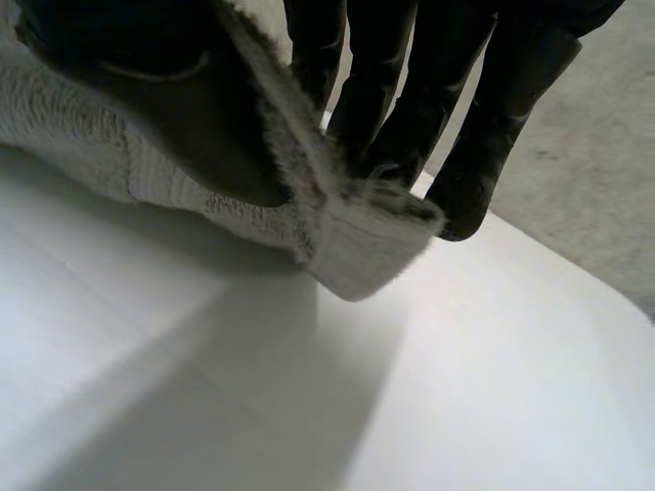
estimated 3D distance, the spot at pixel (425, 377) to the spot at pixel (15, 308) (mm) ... 189
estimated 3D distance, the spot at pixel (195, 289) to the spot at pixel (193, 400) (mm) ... 59
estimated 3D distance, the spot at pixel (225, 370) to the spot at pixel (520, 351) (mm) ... 222
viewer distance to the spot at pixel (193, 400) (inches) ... 5.8
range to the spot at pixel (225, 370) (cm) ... 16.4
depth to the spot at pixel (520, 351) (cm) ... 28.9
